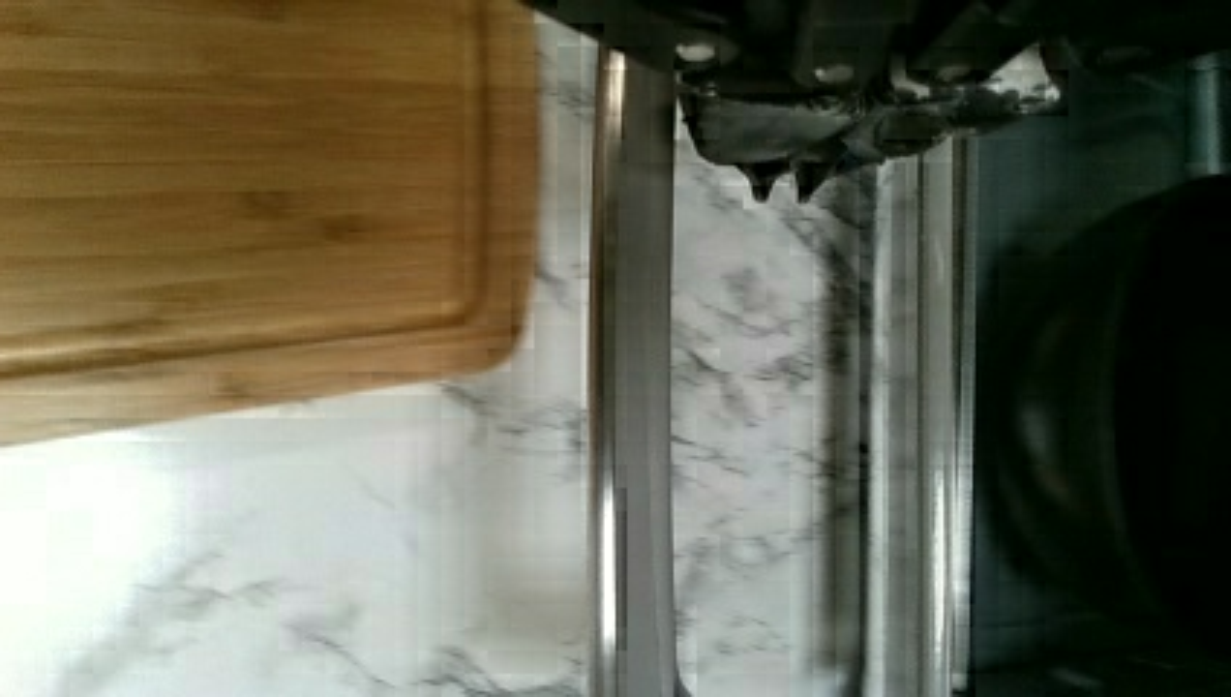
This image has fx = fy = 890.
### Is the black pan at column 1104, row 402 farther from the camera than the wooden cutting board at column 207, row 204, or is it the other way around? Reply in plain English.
Measured from the camera, the farther of the black pan at column 1104, row 402 and the wooden cutting board at column 207, row 204 is the black pan.

